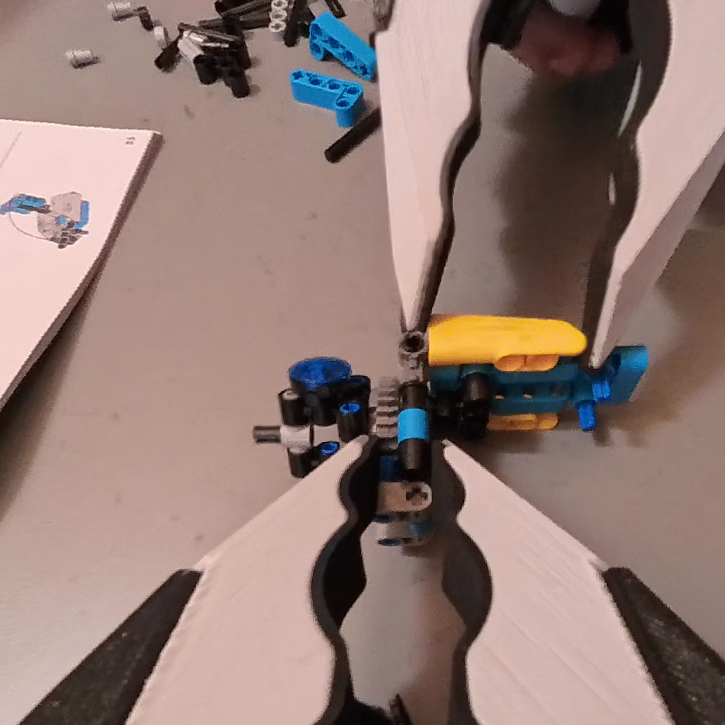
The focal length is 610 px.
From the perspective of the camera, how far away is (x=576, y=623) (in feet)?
0.250

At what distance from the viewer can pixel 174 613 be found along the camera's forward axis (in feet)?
0.270

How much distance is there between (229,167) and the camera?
10.45 inches

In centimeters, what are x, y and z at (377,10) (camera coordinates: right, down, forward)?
(0.5, -7.2, 15.5)

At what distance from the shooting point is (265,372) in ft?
0.676

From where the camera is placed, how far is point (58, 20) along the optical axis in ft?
1.099

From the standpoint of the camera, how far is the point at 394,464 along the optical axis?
0.144m

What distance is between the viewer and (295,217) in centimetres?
24.6

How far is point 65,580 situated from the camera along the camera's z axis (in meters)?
0.170

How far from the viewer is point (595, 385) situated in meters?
0.162

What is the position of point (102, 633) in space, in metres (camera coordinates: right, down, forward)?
(-0.070, 0.075, 0.160)

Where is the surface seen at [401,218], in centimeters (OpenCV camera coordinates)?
(1.0, -3.1, 15.7)
